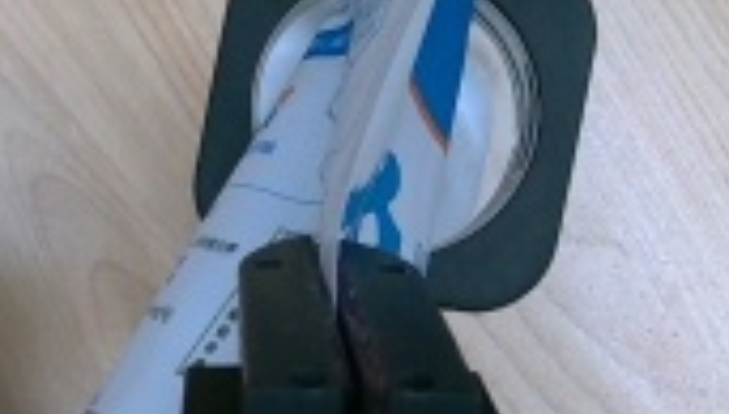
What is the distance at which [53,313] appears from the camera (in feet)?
0.823

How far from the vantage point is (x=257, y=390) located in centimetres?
7.8

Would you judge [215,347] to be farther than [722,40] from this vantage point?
No

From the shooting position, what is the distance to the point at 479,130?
0.647 feet

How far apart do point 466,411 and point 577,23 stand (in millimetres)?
130

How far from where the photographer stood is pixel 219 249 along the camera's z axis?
5.50 inches

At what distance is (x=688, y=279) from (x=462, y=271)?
0.395 ft

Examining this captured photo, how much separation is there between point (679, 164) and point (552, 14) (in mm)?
109

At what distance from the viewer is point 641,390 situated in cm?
27.7

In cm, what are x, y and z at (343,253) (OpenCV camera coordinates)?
(-0.3, 0.6, 11.7)

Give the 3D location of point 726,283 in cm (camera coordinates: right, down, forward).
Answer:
(10.4, 2.3, 28.3)

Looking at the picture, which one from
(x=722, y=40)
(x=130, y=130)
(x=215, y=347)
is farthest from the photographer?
(x=722, y=40)

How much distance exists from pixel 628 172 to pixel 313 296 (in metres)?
0.200

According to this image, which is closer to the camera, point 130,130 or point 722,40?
point 130,130

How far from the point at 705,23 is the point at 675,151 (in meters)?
0.038

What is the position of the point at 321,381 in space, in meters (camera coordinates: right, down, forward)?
(-0.004, 0.015, 0.080)

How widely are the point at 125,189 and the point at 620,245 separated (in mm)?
143

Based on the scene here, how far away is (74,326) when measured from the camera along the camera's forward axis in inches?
9.90

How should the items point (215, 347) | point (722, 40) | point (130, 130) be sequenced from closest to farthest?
point (215, 347) → point (130, 130) → point (722, 40)

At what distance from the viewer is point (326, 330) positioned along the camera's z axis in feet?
0.296

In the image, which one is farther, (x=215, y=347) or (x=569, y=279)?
(x=569, y=279)

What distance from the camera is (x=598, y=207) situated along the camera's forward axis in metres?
0.278

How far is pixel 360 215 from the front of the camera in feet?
0.452
